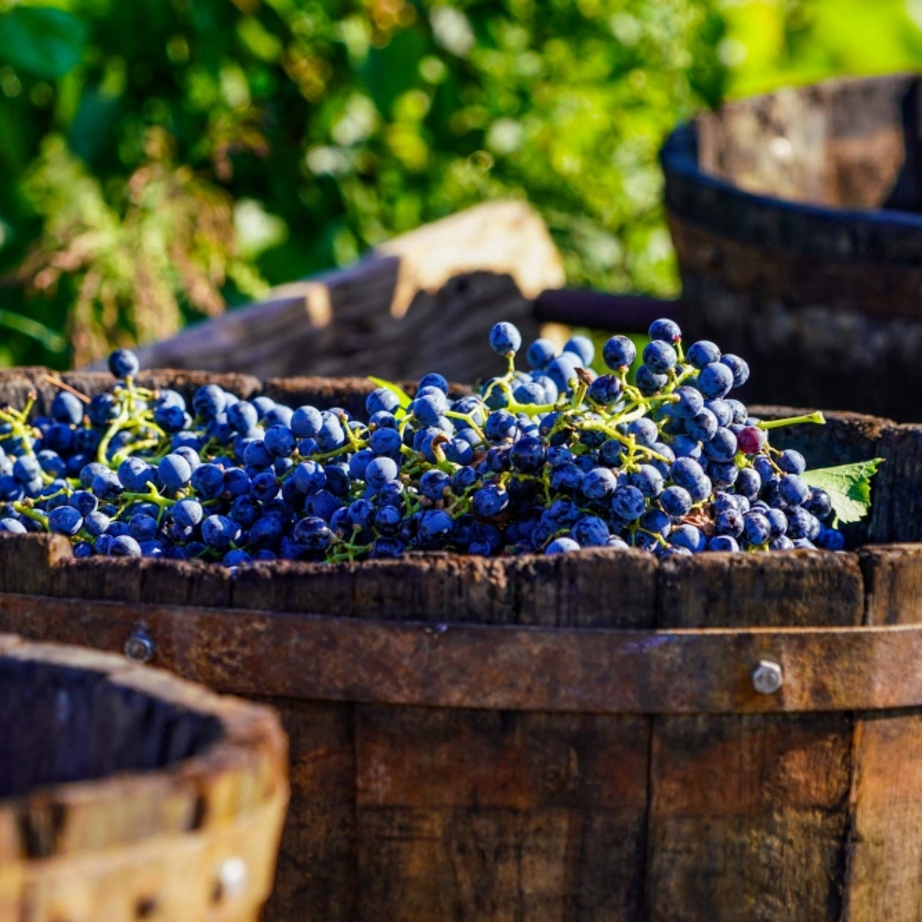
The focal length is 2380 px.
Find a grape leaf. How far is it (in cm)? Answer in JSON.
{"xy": [846, 488], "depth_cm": 126.5}
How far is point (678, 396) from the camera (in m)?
1.191
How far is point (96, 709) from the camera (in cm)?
96.1
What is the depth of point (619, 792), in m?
1.115
